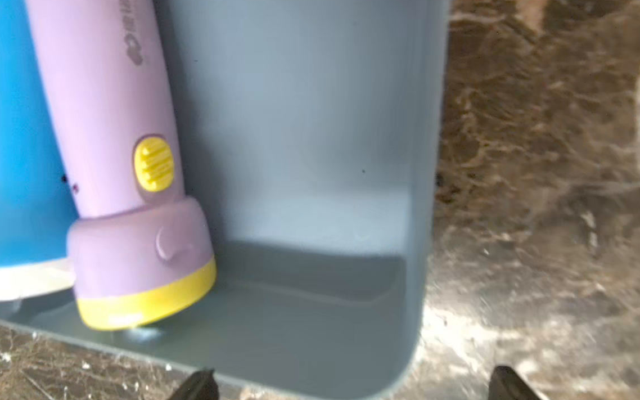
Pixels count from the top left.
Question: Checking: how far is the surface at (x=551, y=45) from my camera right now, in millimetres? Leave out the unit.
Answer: 111

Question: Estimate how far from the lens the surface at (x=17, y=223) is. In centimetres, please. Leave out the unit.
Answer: 14.4

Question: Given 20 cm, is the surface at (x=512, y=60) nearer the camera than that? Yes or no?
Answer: yes

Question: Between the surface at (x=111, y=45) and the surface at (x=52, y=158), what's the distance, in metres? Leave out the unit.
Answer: 0.050

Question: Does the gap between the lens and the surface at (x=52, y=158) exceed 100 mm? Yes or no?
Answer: yes

